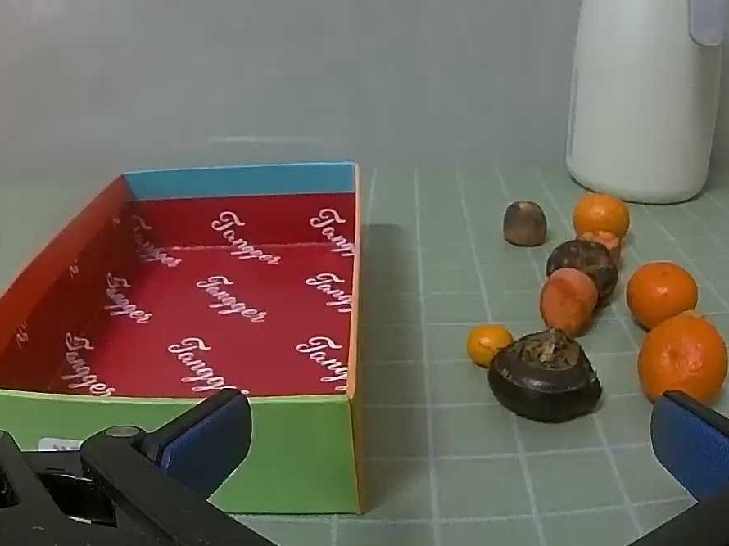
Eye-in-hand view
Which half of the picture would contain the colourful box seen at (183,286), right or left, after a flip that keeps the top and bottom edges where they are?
Right
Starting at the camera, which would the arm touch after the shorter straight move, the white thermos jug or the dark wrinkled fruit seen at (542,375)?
The dark wrinkled fruit
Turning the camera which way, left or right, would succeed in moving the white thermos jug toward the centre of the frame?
Right
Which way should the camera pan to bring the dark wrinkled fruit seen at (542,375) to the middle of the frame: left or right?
Right
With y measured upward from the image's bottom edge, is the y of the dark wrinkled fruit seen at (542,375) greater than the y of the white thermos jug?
No
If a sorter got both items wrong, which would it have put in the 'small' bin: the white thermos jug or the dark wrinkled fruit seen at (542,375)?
The white thermos jug
